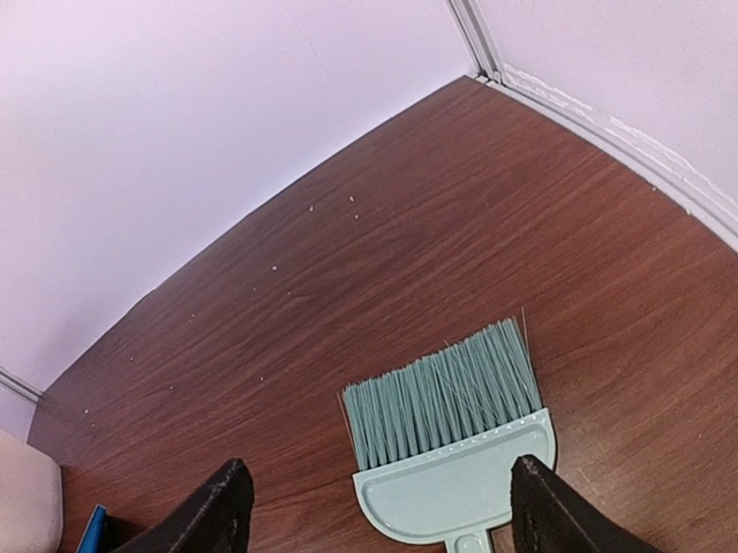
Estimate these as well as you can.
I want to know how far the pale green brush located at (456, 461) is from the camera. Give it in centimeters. 19.8
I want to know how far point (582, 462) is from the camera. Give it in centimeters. 16.6
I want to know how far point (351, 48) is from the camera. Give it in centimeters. 46.0
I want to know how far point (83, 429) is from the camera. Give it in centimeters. 44.9
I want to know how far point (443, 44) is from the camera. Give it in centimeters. 48.0
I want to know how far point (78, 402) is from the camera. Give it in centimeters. 50.7
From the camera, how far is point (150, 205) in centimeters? 52.0
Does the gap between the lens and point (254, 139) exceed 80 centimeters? No
